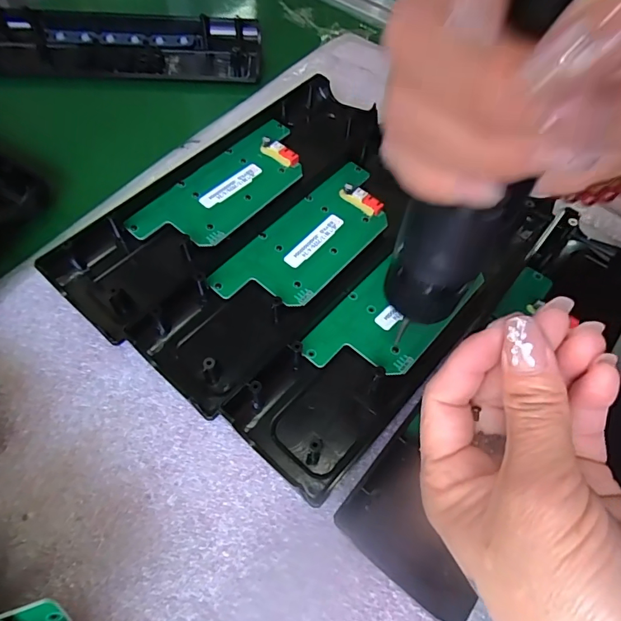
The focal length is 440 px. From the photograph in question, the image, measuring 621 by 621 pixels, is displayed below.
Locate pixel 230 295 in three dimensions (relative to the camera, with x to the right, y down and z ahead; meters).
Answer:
(-0.047, -0.009, 0.257)

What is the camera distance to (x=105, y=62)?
1.220ft

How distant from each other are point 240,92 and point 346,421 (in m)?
0.306

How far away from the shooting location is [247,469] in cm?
22.1

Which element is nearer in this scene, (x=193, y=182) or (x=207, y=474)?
(x=207, y=474)

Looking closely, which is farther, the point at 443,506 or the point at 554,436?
the point at 443,506

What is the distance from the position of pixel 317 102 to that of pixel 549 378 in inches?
11.16

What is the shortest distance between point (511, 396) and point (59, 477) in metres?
0.208

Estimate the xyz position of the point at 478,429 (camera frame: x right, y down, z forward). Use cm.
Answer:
(6.6, 4.7, 17.1)

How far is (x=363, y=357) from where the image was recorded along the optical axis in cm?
24.3

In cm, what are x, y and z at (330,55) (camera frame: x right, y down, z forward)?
(1.8, -22.7, 39.0)

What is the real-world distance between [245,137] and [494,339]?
237 mm

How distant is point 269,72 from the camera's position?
1.420ft

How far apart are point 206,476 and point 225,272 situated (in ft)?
0.377

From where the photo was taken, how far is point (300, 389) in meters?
0.237

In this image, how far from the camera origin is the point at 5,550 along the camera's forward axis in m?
0.198

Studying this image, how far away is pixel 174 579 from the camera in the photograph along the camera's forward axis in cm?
19.6

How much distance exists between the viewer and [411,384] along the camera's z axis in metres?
0.236

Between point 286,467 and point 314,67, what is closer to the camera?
point 286,467

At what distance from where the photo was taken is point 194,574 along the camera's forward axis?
197 mm

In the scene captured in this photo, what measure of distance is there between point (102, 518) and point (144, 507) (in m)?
0.020

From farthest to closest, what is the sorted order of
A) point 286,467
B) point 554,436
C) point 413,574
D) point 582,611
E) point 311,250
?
point 311,250
point 286,467
point 413,574
point 554,436
point 582,611

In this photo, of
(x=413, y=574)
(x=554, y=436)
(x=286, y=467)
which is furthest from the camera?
(x=286, y=467)
